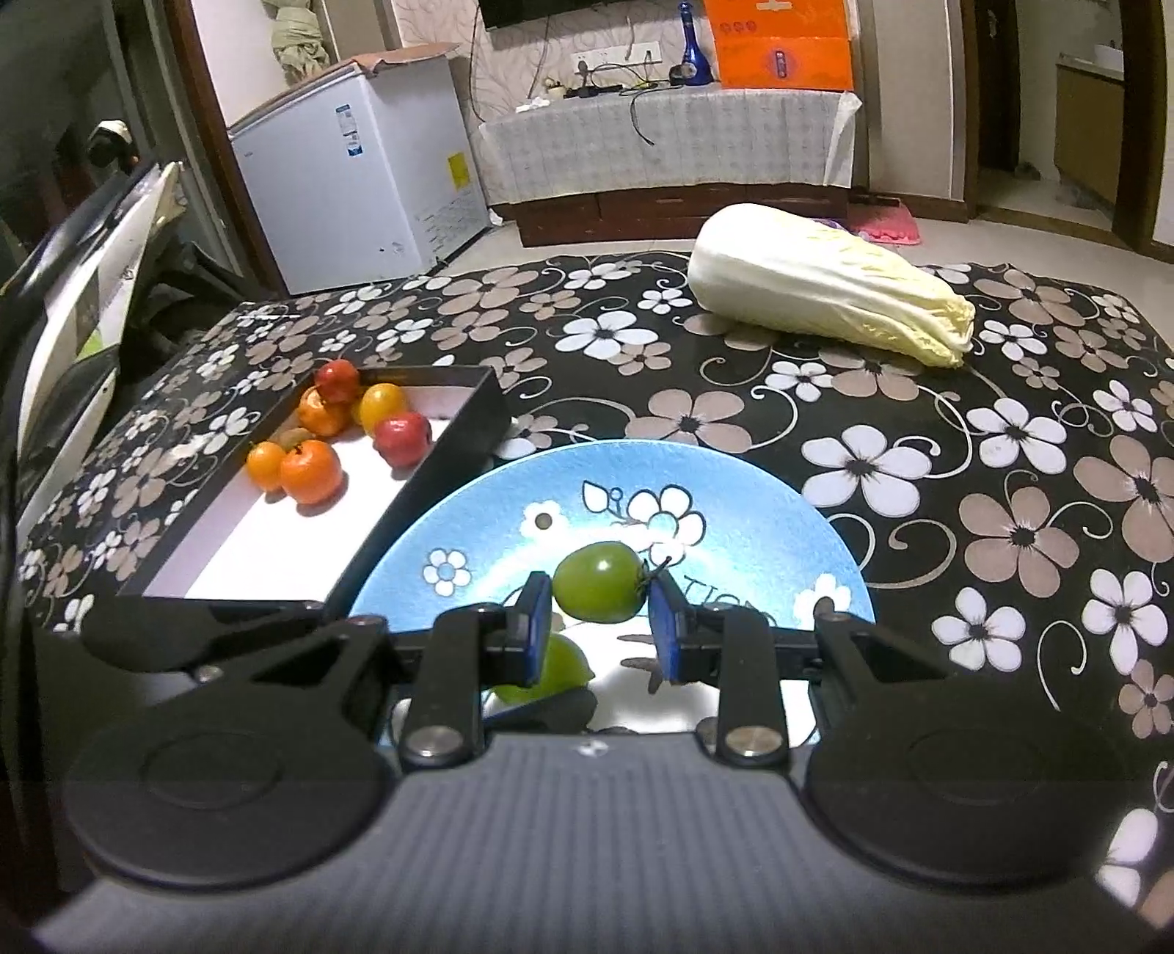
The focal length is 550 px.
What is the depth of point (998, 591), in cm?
18.9
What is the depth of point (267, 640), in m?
0.137
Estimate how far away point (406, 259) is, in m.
1.833
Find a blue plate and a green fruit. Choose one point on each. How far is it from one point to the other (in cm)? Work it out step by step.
Blue plate: pixel (739, 538), depth ≈ 22.9 cm
Green fruit: pixel (601, 577), depth ≈ 13.8 cm
Difference in the image plane ≈ 6.1 cm
Depth difference = 22.9 - 13.8 = 9.1 cm
Straight-line distance = √(difference in the image plane² + depth difference²) = √(6.1² + 9.1²) = 11.0 cm
